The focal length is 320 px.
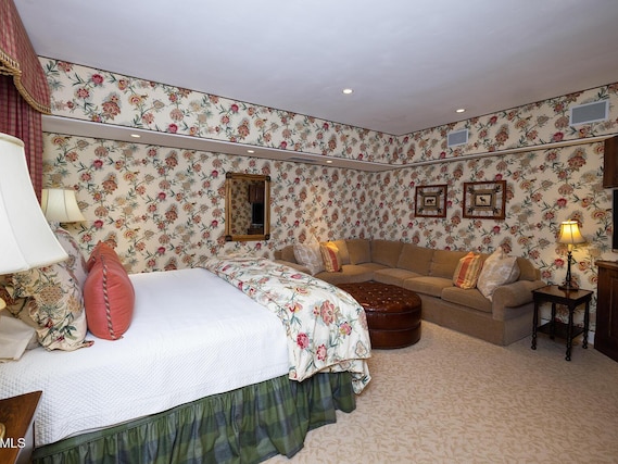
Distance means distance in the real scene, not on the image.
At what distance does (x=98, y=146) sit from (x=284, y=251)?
2525 millimetres

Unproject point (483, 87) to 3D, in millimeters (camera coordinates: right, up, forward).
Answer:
(1666, 1383, 3112)

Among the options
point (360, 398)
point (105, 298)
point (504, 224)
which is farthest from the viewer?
point (504, 224)

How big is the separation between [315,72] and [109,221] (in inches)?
103

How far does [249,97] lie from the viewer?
11.0 feet

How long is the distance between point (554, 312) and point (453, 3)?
3.13 meters

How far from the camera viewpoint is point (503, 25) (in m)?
2.08

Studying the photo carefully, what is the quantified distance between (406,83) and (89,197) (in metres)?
3.35

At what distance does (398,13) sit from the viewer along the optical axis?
6.39 ft

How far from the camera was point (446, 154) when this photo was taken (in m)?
4.43

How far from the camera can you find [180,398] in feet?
5.05

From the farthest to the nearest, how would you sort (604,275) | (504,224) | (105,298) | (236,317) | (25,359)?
(504,224) > (604,275) > (236,317) > (105,298) > (25,359)

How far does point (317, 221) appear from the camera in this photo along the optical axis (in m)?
5.04

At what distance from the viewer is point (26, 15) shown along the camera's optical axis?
1.93 m

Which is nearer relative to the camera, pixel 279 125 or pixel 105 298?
pixel 105 298

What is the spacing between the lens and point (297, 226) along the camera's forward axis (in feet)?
15.6

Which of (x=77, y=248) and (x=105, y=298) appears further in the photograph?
(x=77, y=248)

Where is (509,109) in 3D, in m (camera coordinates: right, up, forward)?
(2.32, 1.42, 3.79)

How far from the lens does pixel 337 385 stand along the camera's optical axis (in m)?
2.20

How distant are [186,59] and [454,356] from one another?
3567 mm

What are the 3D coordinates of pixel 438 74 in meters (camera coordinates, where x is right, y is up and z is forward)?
(1.11, 1.36, 2.79)

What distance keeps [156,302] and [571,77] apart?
394 centimetres

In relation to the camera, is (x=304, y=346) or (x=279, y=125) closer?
(x=304, y=346)
